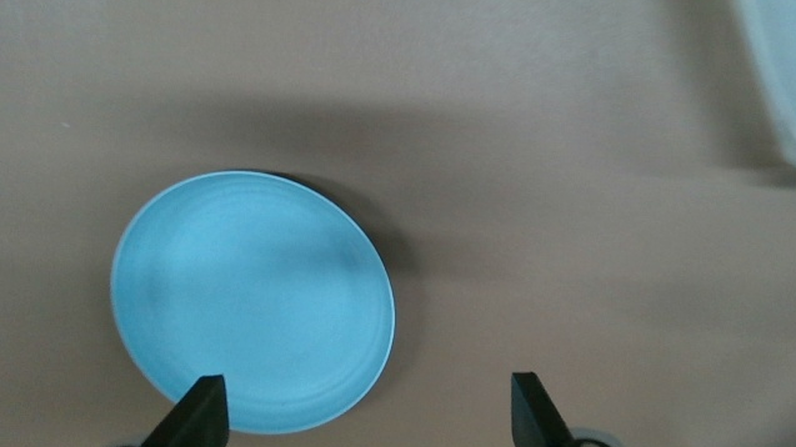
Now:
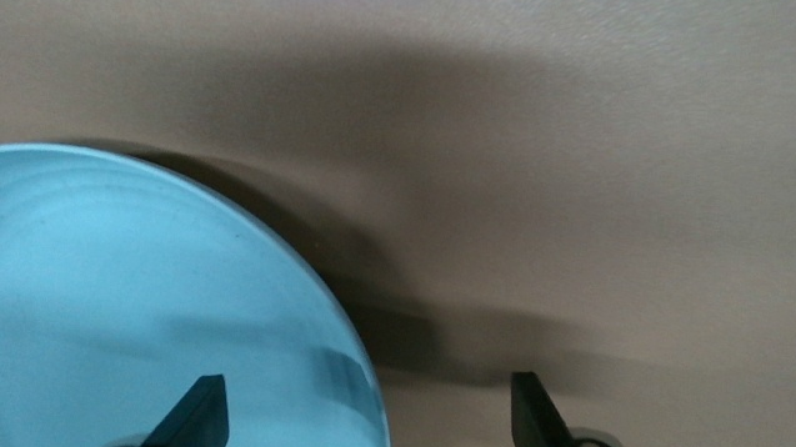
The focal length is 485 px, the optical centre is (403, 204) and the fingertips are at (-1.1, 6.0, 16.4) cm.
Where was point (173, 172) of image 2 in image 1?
[281, 176]
